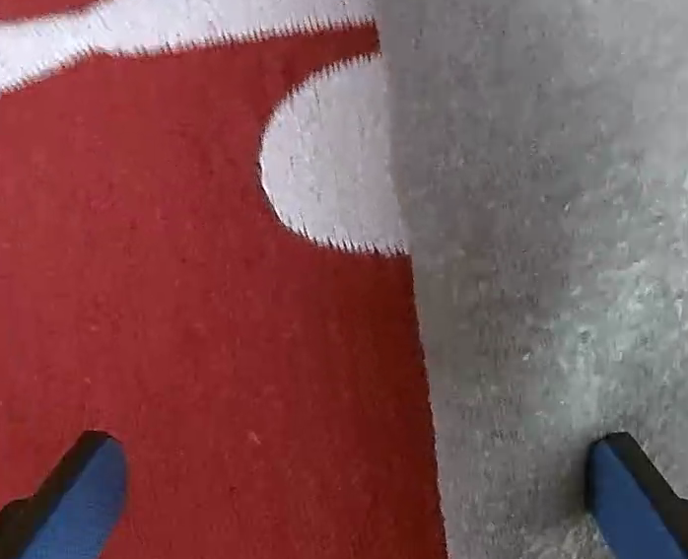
In this picture, how far from the camera is the fuzzy grey cloth near (646, 138)? A rough figure will do.
12 centimetres.
Between the spot at (236, 338) and the fuzzy grey cloth near (646, 138), what's the distance? A rough figure will do.
10 centimetres.
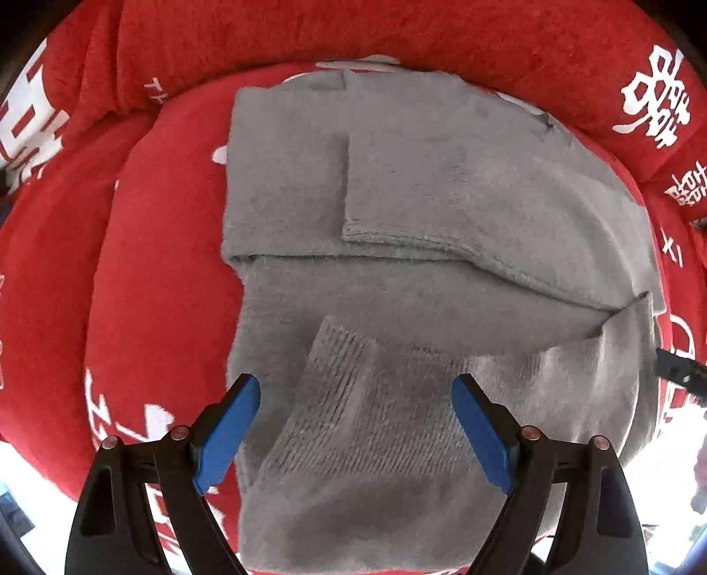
In this picture, how far from the camera is the spot at (192, 97)? A rough figure will do.
19 centimetres.
Between the red seat cushion near (168, 220) and the grey knitted garment near (442, 199), what's the distance? A rough figure will do.
19 centimetres.
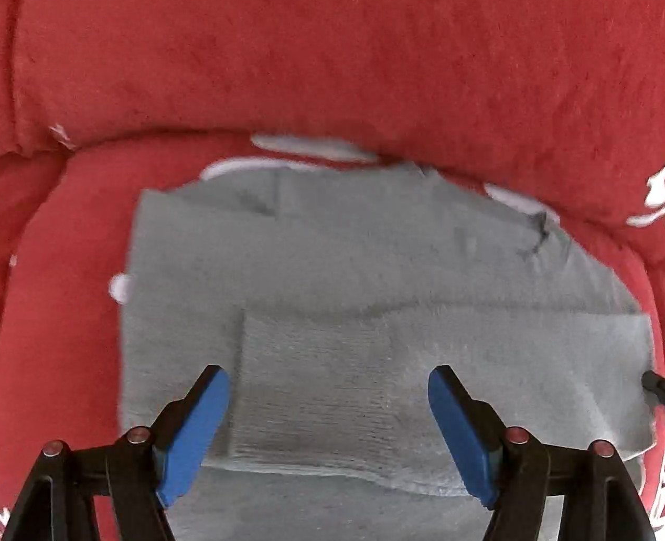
In this picture, how far from the camera is the grey knitted garment near (377, 261)? A rough figure will do.
20 centimetres.
Between the grey knitted garment near (377, 261) and the red sofa seat near (53, 325), what's the distance? A rough figure will do.
21 centimetres.
